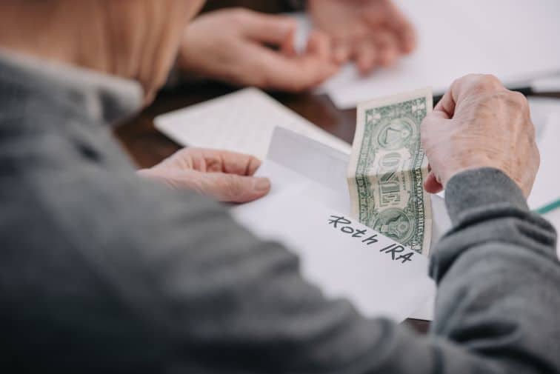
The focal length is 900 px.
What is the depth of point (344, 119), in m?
0.990
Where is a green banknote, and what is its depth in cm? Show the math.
Position in the image: (392, 169)
Edges: (389, 97), (396, 241)
Span in pixels = √((396 - 389)² + (241 - 97)²) = 144 px
True span ≈ 12.7 cm
Depth = focal length · true span / span in pixels = 900 · 12.7 / 144 = 79.4 cm
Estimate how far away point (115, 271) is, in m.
0.500
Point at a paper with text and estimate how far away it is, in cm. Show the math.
Position in the image: (338, 248)
Edges: (261, 199), (420, 304)
Span in pixels = √((420 - 261)² + (304 - 199)²) = 191 px
True span ≈ 15.9 cm
Depth = focal length · true span / span in pixels = 900 · 15.9 / 191 = 74.9 cm
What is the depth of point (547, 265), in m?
0.604
